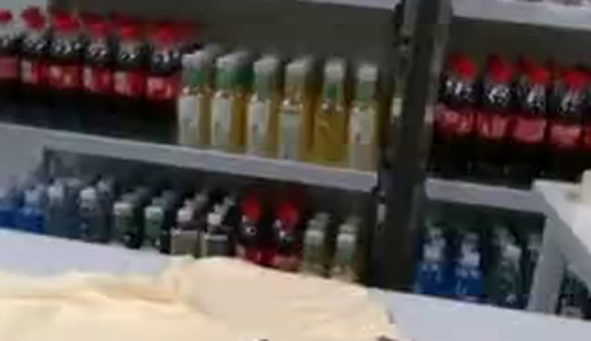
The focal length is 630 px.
Estimate how far from the lens the spot at pixel (219, 240) is. [feet]

Estimated at 4.4 ft.

Estimate how far from the lens the spot at pixel (548, 281) is. [feet]

Estimated at 3.5 ft.

Estimate how far from the lens the spot at pixel (34, 289) is. [feet]

Estimated at 1.6 ft.

Estimate how far from the lens the spot at pixel (42, 179) is. [feet]

Estimated at 5.1 ft.

Estimate how far from the lens the spot at pixel (381, 140) is. [feet]

Estimated at 4.1 ft.

Estimate how far from the lens the spot at pixel (335, 93) is. [feet]

Estimated at 4.2 ft.

